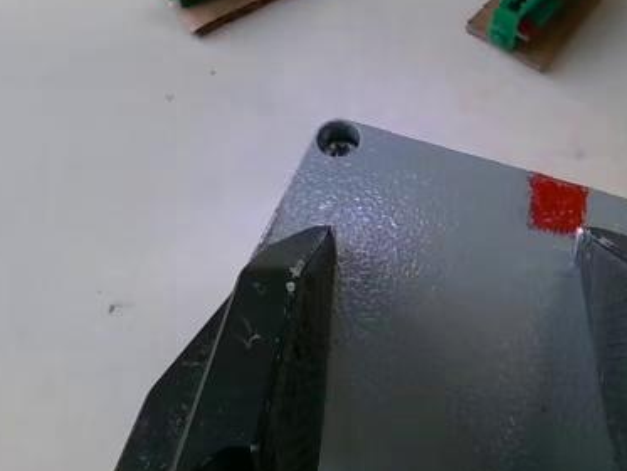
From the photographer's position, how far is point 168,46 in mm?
205

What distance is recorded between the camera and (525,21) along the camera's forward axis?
18.5 cm

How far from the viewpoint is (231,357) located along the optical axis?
6.8cm

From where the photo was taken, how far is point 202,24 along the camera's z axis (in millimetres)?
204

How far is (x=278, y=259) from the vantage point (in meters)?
0.084

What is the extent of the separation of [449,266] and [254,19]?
0.443 ft

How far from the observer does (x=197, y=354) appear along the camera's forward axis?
0.232 ft

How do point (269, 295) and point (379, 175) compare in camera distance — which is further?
point (379, 175)

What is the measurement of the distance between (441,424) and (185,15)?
0.159m

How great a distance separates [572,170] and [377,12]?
3.16 inches

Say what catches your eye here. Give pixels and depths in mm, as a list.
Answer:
- lid (511, 246): 102 mm

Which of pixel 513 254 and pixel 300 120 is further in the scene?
pixel 300 120

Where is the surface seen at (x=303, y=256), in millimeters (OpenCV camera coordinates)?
(-1, 3, 85)

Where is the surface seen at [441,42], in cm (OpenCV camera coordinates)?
(3.9, -5.9, 19.6)

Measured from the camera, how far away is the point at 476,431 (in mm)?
91

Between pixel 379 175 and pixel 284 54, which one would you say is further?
pixel 284 54

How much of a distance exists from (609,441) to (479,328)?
23 mm

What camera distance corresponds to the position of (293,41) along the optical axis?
202 millimetres
